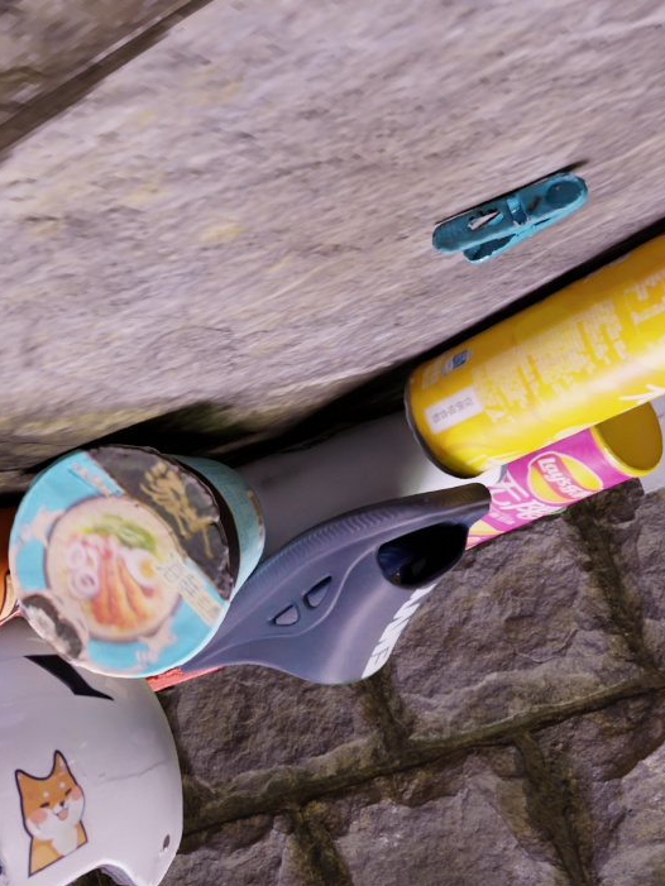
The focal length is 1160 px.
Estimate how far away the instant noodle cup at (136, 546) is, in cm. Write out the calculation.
Endpoints: (8, 551), (263, 551)
Actual span ≈ 13.0 cm
Span in pixels = 263 − 8 = 255 px
Distance from the camera = focal length × actual span ÷ span in pixels = 1160 × 13.0 ÷ 255 = 59.1 cm
